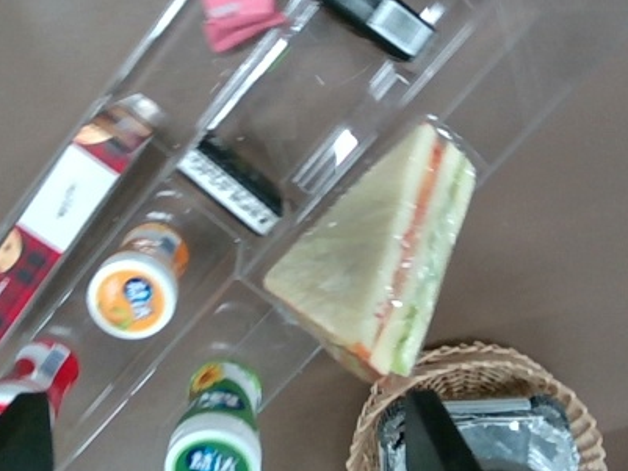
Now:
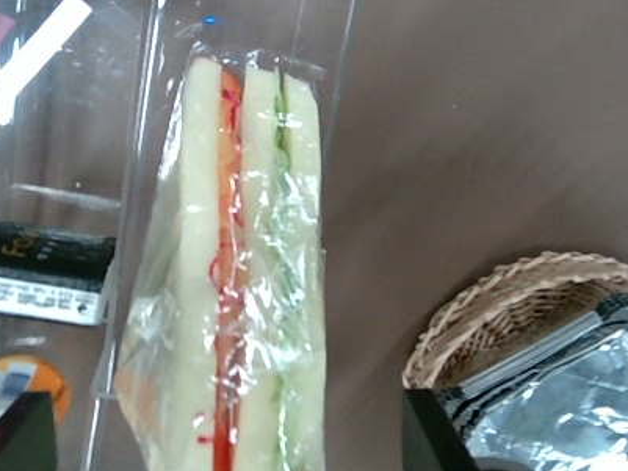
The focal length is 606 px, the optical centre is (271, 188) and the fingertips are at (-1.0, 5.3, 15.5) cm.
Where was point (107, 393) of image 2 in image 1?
[245, 279]
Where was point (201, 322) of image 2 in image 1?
[393, 260]
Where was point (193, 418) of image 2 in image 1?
[375, 303]
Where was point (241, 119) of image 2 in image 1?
[439, 170]
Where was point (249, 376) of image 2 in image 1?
[399, 299]
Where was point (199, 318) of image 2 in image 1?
[392, 257]
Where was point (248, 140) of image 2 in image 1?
[438, 182]
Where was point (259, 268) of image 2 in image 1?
[423, 249]
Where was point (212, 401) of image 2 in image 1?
[385, 300]
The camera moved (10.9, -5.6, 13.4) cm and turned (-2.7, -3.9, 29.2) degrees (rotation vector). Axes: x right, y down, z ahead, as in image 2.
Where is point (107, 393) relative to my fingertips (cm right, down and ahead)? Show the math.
Same point in image 1: (245, 279)
Lens distortion: small
Without the rotation = (245, 279) rotated by (2.7, 3.9, -29.2) degrees = (325, 242)
Parallax in x = 325 − 107 = 218 px
Pixels from centre = 325 − 271 = 54 px
Depth = (focal length × move right − pixels from centre × move ahead) / parallax = (606 × 10.9 − 54 × 13.4) / 218 = (6605.4 − 723.6) / 218 = 5881.8 / 218 = 27.0 cm
Right of the camera = (x − centre x) × depth / focal length = (107 − 271) × 27.0 / 606 = -7.3 cm
Down from the camera = (y − centre y) × depth / focal length = (393 − 188) × 27.0 / 606 = 9.1 cm
From the fingertips = (right, down, depth) − fingertips = (-7.3, 9.1, 27.0) − (-1.0, 5.3, 15.5) = (-6.3, 3.8, 11.5) cm
Between the fingers? no
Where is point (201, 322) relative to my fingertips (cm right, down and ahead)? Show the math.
Same point in image 1: (393, 260)
Lens distortion: small
Without the rotation = (393, 260) rotated by (2.7, 3.9, -29.2) degrees = (447, 153)
Parallax in x = 447 − 201 = 246 px
Pixels from centre = 447 − 271 = 176 px
Depth = (focal length × move right − pixels from centre × move ahead) / parallax = (606 × 10.9 − 176 × 13.4) / 246 = (6605.4 − 2358.4) / 246 = 4247 / 246 = 17.3 cm
Right of the camera = (x − centre x) × depth / focal length = (201 − 271) × 17.3 / 606 = -2.0 cm
Down from the camera = (y − centre y) × depth / focal length = (322 − 188) × 17.3 / 606 = 3.8 cm
From the fingertips = (right, down, depth) − fingertips = (-2.0, 3.8, 17.3) − (-1.0, 5.3, 15.5) = (-1.0, -1.5, 1.8) cm
Between the fingers? no
